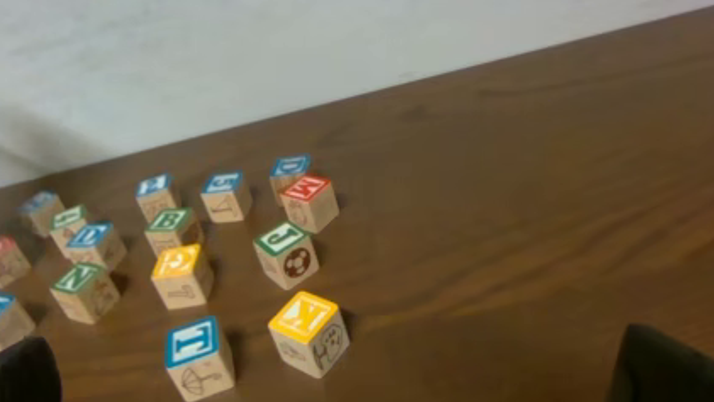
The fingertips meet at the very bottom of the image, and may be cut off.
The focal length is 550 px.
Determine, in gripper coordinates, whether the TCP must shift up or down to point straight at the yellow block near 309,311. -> down
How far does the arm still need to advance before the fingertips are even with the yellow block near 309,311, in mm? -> 175 mm
